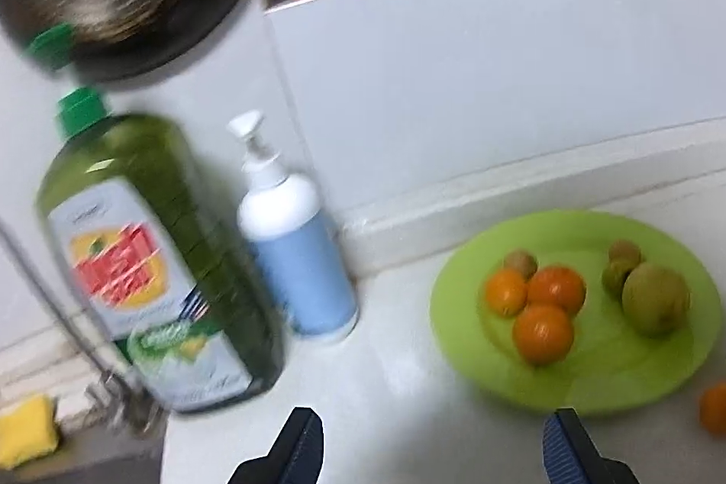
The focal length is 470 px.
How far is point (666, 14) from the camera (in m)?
0.361
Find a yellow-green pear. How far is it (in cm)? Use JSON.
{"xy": [656, 297], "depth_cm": 28.7}
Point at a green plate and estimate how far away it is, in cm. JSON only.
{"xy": [599, 386], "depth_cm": 28.0}
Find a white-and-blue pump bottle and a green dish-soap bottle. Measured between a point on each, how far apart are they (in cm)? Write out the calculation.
White-and-blue pump bottle: at (298, 246), depth ~ 30.6 cm
Green dish-soap bottle: at (156, 268), depth ~ 24.7 cm
Offset across the image ~ 7.7 cm
Depth offset = 30.6 - 24.7 = 5.9 cm
Distance = sqrt(offset across the image**2 + depth offset**2) = sqrt(7.7**2 + 5.9**2) = 9.7 cm
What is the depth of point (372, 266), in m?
0.429
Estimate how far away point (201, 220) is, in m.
0.265
